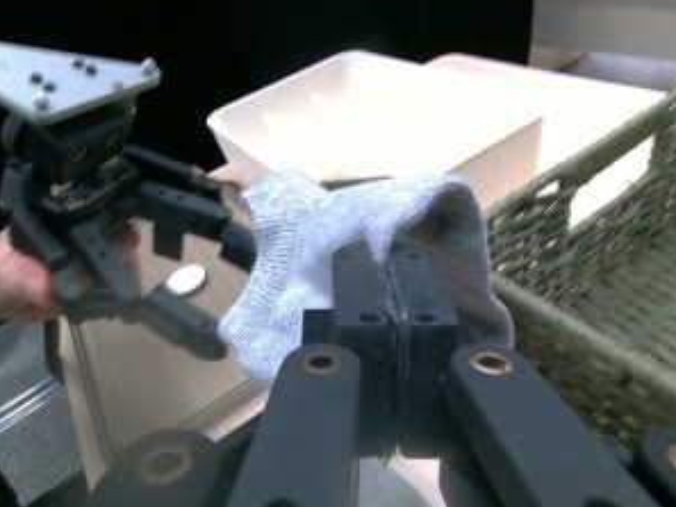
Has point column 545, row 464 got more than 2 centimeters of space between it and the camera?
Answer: Yep.
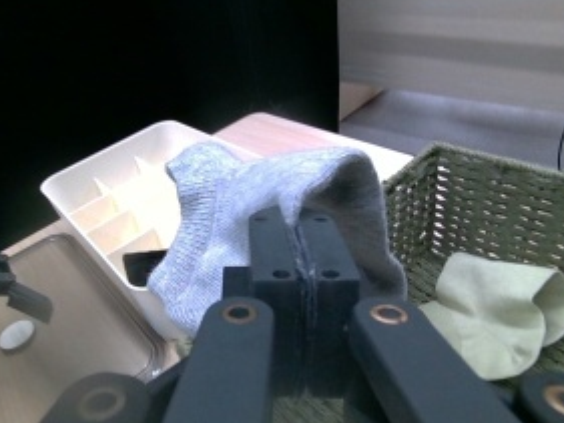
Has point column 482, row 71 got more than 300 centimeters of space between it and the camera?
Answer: Nope.
